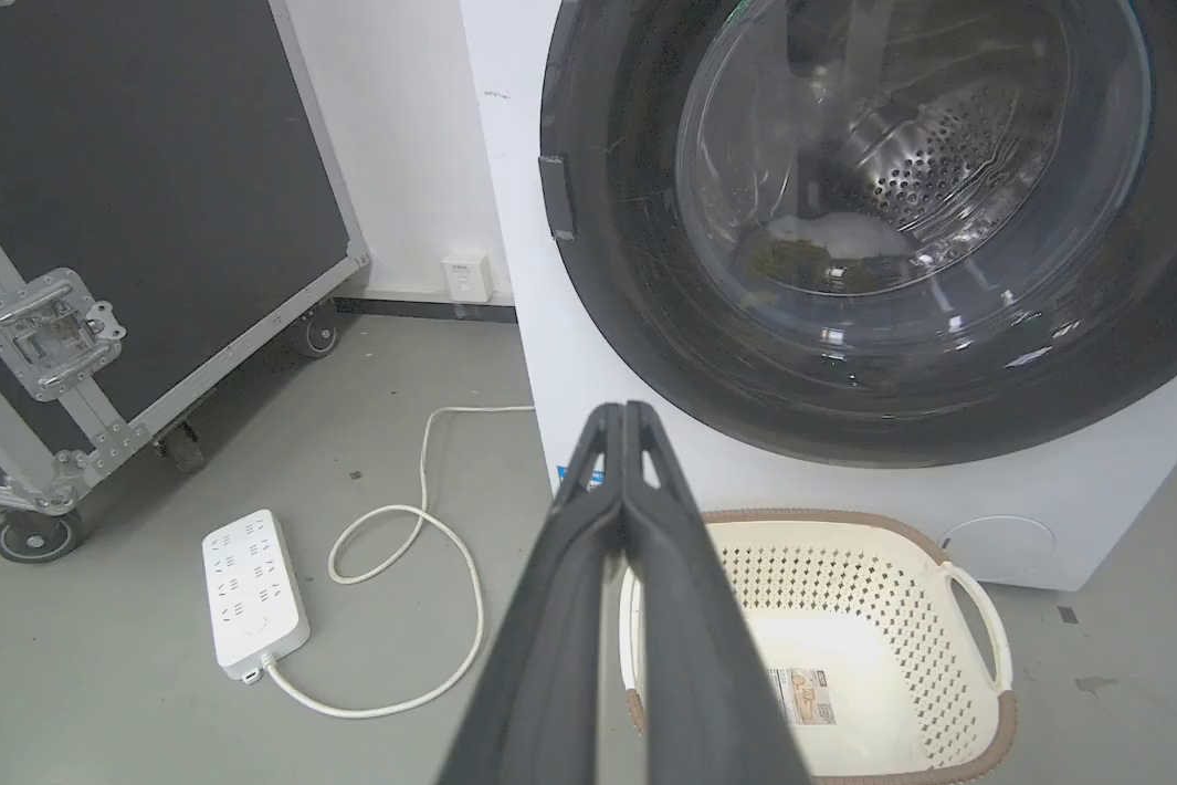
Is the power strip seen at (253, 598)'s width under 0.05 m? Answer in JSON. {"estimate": false}
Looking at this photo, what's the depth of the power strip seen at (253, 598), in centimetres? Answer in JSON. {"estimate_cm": 65.4}
